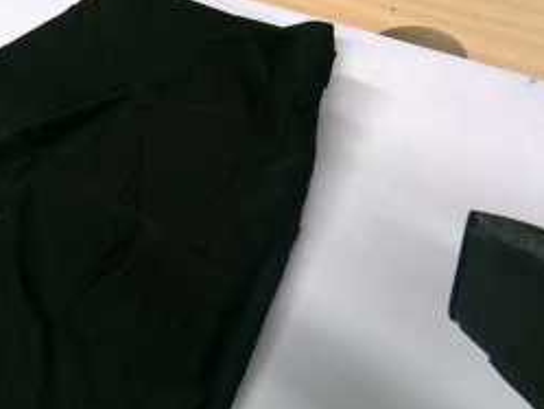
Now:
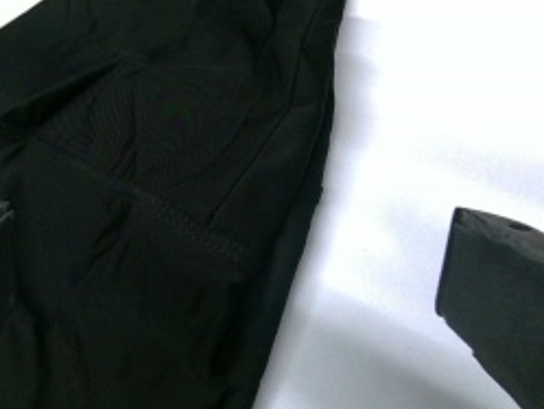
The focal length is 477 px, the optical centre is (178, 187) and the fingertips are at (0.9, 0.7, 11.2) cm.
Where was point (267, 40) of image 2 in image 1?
[264, 93]
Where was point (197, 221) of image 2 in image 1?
[195, 249]
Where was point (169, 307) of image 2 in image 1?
[165, 321]
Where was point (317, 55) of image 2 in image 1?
[306, 113]
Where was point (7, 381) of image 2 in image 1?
[16, 375]
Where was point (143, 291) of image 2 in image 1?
[143, 306]
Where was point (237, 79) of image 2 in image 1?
[234, 123]
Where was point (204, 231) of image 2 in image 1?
[200, 258]
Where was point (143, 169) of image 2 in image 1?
[148, 197]
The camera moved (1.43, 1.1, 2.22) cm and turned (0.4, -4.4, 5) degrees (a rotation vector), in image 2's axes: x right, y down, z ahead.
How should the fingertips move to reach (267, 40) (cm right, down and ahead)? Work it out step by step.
In image 1: (264, 93)
Lens distortion: small
Without the rotation = (264, 93) rotated by (-0.4, 4.4, -5) degrees = (294, 86)
Shift in y = 86 − 40 = 46 px
Pixels from centre = 86 − 187 = -101 px
Depth = (focal length × move down − pixels from centre × move ahead) / shift = (477 × 1.1 − (-101) × 2.22) / 46 = (524.7 − (-224.22)) / 46 = 748.92 / 46 = 16.3 cm
Right of the camera = (x − centre x) × depth / focal length = (267 − 178) × 16.3 / 477 = 3.0 cm
Down from the camera = (y − centre y) × depth / focal length = (40 − 187) × 16.3 / 477 = -5.0 cm
From the fingertips = (right, down, depth) − fingertips = (3.0, -5.0, 16.3) − (0.9, 0.7, 11.2) = (2.1, -5.7, 5.1) cm
Between the fingers? no
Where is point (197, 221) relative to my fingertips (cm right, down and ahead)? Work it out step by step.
In image 1: (195, 249)
Lens distortion: small
Without the rotation = (195, 249) rotated by (-0.4, 4.4, -5) degrees = (237, 249)
Shift in x = 237 − 197 = 40 px
Pixels from centre = 237 − 178 = 59 px
Depth = (focal length × move right − pixels from centre × move ahead) / shift = (477 × 1.43 − 59 × 2.22) / 40 = (682.11 − 130.98) / 40 = 551.13 / 40 = 13.8 cm
Right of the camera = (x − centre x) × depth / focal length = (197 − 178) × 13.8 / 477 = 0.5 cm
Down from the camera = (y − centre y) × depth / focal length = (221 − 187) × 13.8 / 477 = 1.0 cm
From the fingertips = (right, down, depth) − fingertips = (0.5, 1.0, 13.8) − (0.9, 0.7, 11.2) = (-0.4, 0.3, 2.6) cm
Between the fingers? no
